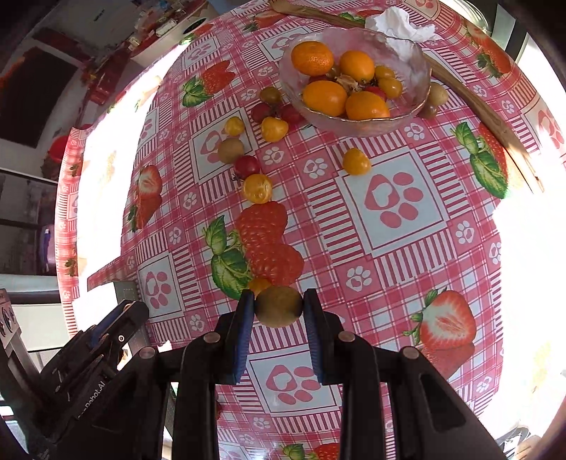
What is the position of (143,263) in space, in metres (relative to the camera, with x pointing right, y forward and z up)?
(-0.163, 0.228, -0.026)

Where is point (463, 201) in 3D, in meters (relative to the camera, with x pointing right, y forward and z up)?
(0.149, 0.126, 0.032)

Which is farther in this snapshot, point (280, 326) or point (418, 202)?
point (418, 202)

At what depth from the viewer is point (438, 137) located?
5.30 inches

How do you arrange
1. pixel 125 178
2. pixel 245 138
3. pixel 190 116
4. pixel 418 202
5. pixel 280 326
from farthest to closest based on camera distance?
1. pixel 125 178
2. pixel 190 116
3. pixel 245 138
4. pixel 418 202
5. pixel 280 326

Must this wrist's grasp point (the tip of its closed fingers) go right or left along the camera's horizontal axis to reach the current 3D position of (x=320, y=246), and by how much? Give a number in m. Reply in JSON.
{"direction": "right", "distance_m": 0.031}

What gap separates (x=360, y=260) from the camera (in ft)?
0.501

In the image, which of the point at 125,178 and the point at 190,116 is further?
the point at 125,178

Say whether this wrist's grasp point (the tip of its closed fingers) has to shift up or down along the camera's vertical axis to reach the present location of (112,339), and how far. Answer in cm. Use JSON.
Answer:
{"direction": "down", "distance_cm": 3.6}

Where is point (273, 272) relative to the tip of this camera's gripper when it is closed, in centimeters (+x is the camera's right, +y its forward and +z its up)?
(-0.4, 4.5, 1.1)

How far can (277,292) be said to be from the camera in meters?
0.113

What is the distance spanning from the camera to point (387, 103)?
5.89 inches

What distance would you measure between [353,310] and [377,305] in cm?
1.9

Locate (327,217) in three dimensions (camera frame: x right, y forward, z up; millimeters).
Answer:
(38, 163, 18)

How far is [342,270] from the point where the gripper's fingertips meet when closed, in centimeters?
5.6

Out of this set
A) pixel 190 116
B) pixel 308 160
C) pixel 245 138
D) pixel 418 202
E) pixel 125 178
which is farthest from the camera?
pixel 125 178

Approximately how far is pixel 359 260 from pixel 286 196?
0.077m

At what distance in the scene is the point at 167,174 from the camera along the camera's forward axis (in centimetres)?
22.9

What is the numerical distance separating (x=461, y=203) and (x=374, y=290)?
10.2cm

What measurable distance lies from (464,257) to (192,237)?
24.4 cm

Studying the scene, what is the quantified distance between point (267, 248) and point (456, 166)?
0.586ft

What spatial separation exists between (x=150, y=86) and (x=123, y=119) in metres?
0.086

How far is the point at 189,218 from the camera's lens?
0.685ft

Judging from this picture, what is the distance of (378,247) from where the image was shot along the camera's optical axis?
14.9 cm

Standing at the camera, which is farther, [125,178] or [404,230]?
[125,178]

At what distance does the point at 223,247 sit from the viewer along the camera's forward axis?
0.192 m

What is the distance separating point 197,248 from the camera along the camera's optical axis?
7.96 inches
